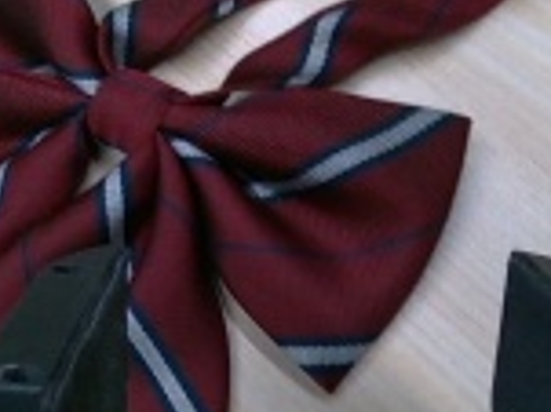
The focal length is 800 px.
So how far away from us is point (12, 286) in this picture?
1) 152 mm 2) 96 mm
1
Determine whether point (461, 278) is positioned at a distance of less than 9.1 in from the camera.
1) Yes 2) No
1
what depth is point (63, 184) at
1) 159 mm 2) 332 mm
1
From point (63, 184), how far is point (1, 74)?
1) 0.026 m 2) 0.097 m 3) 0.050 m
1
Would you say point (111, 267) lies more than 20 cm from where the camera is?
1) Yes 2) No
2
